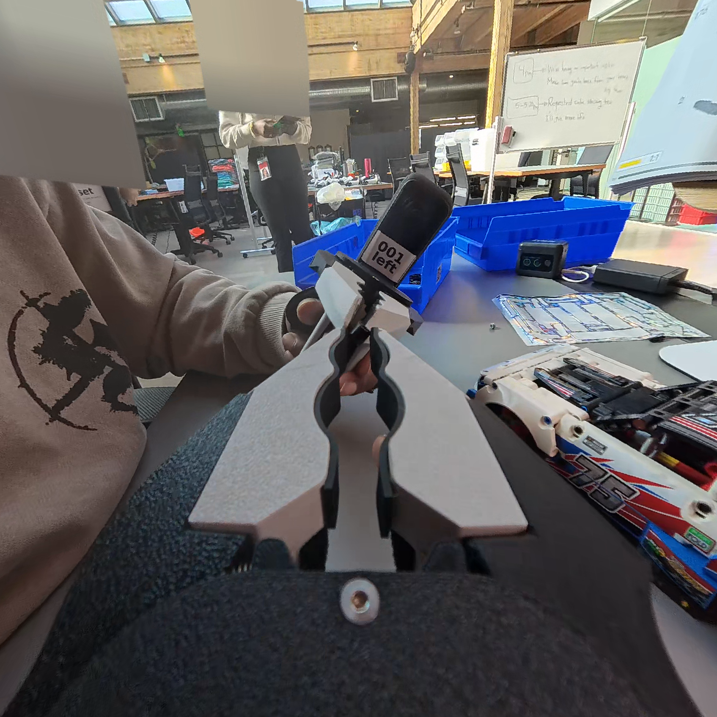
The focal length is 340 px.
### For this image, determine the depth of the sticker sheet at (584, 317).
457 mm

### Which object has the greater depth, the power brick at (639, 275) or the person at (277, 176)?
the person

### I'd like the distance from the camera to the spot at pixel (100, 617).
51 mm

